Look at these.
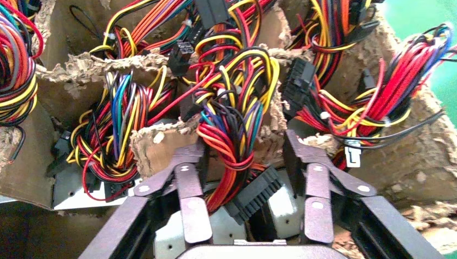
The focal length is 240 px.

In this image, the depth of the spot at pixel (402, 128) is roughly 17.6 cm.
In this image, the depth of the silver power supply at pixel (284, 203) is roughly 22.1 cm.
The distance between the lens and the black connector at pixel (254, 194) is 17.4 cm.
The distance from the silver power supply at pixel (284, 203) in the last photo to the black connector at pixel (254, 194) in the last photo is 6.2 cm.
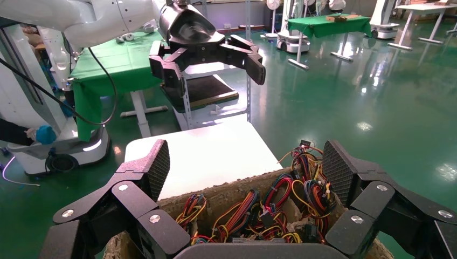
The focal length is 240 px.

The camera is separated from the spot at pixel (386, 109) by 247.1 cm.
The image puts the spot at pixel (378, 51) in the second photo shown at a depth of 422.2 cm.
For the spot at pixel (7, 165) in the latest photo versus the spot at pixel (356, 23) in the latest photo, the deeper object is the spot at pixel (356, 23) in the latest photo.
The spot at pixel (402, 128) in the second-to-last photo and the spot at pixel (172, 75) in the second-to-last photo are 17.3 cm apart.
